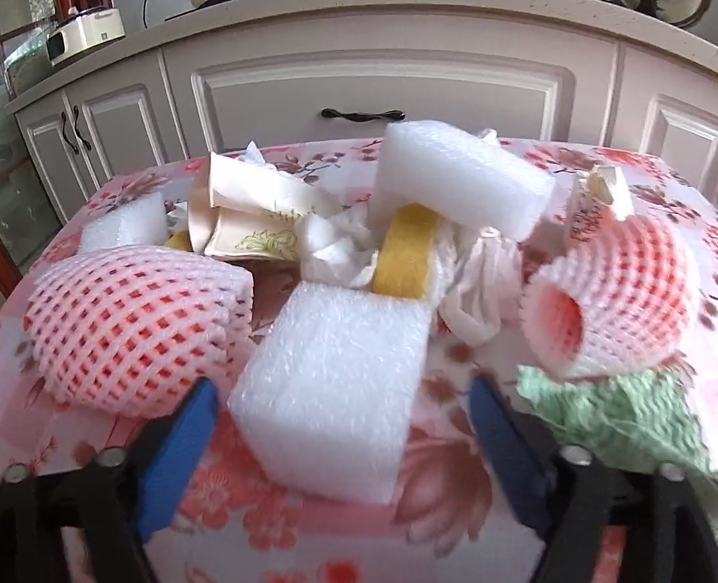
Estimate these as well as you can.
<question>Depth of the surface at [163, 135] from the viewer?
[1] 340.2cm
[2] 193.7cm
[3] 110.3cm
[4] 62.8cm</question>
<answer>[4]</answer>
<question>Depth of the surface at [287, 207] from the viewer?
[1] 21.5cm
[2] 10.3cm
[3] 14.8cm
[4] 7.1cm</question>
<answer>[1]</answer>
<question>Depth of the surface at [462, 285] from the viewer?
[1] 6.5cm
[2] 18.7cm
[3] 9.2cm
[4] 13.1cm</question>
<answer>[2]</answer>
<question>Depth of the surface at [166, 480] from the viewer?
[1] 3.9cm
[2] 2.1cm
[3] 12.7cm
[4] 7.0cm</question>
<answer>[4]</answer>
<question>Depth of the surface at [44, 395] from the viewer?
[1] 9.8cm
[2] 17.2cm</question>
<answer>[2]</answer>
<question>Depth of the surface at [591, 322] from the viewer?
[1] 13.8cm
[2] 19.4cm
[3] 38.7cm
[4] 27.4cm</question>
<answer>[1]</answer>
<question>How far do you reckon the surface at [166, 480] is from the surface at [357, 33]?
[1] 52.8cm
[2] 12.5cm
[3] 108.6cm
[4] 25.7cm</question>
<answer>[1]</answer>
